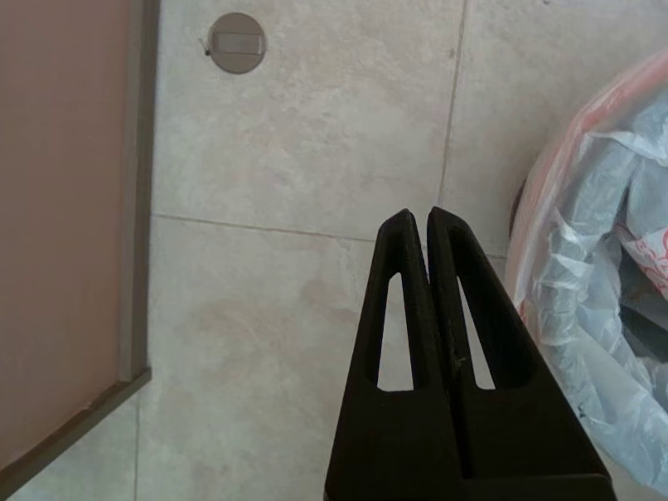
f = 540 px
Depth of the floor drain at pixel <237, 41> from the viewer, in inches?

About 21.5 in.

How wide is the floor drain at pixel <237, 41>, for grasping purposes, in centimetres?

About 6.1 cm.

